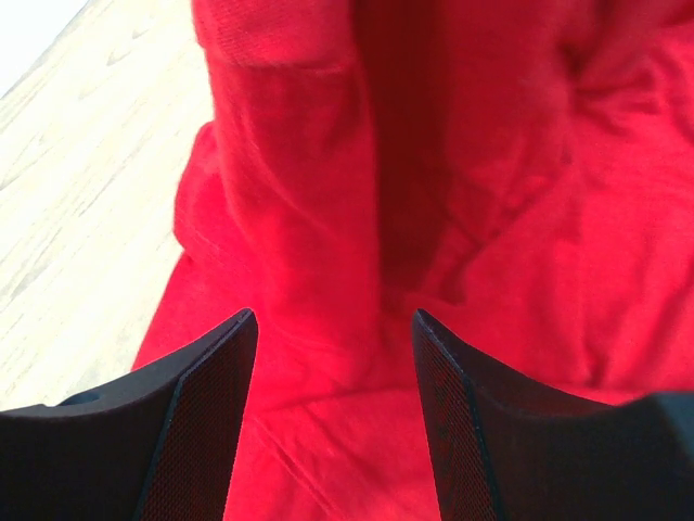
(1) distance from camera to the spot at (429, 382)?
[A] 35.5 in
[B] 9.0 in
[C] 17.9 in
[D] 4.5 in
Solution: [D]
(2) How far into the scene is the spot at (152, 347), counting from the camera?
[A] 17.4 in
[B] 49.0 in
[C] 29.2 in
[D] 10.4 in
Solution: [D]
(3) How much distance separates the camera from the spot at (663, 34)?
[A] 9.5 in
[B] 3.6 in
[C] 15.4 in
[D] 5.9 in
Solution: [A]
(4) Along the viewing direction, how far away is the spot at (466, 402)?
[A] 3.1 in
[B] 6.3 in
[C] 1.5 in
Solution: [A]
